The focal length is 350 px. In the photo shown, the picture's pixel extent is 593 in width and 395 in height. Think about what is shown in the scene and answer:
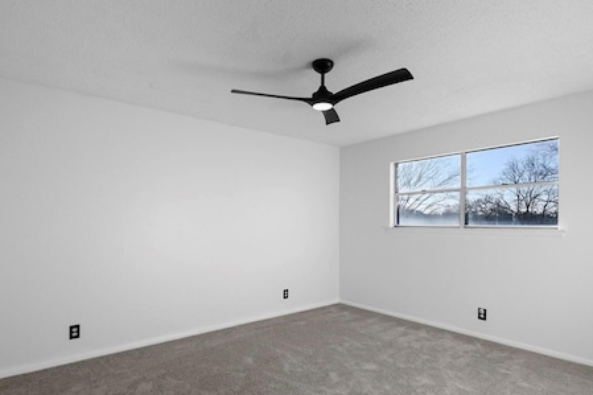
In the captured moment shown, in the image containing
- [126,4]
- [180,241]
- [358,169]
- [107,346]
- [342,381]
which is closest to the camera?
[126,4]

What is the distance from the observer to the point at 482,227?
163 inches

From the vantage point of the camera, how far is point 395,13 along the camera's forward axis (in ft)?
7.07

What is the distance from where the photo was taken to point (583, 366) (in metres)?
3.20

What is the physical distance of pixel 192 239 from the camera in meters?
4.03

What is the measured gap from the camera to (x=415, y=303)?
459cm

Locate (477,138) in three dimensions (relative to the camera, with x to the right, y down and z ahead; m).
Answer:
(2.06, -0.66, 4.16)

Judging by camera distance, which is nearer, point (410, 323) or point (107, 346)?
point (107, 346)

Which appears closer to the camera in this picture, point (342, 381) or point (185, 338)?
point (342, 381)

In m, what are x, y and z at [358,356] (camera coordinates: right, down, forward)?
(0.59, 1.54, 3.34)

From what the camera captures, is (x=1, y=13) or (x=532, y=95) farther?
(x=532, y=95)

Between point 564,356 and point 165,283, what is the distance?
4.05 m

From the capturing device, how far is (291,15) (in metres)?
2.14

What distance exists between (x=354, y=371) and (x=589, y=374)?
79.1 inches

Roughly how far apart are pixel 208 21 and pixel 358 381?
283 centimetres

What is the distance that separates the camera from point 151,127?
3.78 m

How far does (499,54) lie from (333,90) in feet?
4.20

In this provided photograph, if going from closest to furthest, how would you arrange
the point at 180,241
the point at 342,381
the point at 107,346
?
the point at 342,381 → the point at 107,346 → the point at 180,241

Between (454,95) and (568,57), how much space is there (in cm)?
90

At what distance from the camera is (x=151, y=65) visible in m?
2.79

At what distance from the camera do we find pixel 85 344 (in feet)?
10.6

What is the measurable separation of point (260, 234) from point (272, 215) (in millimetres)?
318

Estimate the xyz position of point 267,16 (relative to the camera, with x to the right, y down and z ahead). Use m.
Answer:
(-0.18, -1.06, 2.16)
